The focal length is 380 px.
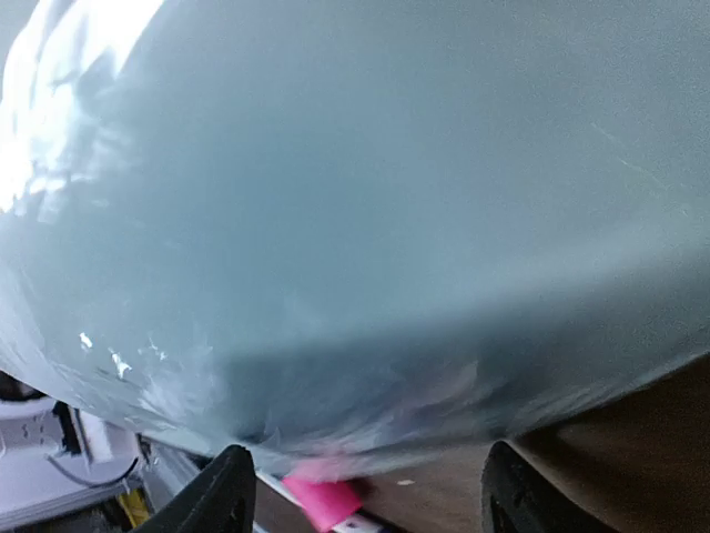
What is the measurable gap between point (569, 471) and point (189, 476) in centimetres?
41.1

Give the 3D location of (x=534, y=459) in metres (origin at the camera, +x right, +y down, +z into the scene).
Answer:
(0.052, 0.058, 0.094)

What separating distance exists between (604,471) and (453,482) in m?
0.05

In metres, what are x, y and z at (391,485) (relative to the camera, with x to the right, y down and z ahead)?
(0.012, 0.090, 0.135)

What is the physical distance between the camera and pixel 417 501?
0.13 meters

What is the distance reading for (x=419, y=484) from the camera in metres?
0.12

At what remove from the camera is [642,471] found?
0.07 m

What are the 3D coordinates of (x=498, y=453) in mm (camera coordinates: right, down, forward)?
(35, 48, 83)

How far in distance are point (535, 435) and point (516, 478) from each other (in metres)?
0.03

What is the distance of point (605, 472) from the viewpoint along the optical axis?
0.08m

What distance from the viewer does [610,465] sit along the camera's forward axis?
77mm

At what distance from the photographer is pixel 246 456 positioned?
9.3 cm

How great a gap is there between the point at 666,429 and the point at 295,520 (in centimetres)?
21.3

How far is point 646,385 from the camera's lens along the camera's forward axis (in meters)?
0.07

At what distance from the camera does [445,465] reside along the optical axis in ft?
0.38

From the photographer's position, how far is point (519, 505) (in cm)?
6.7
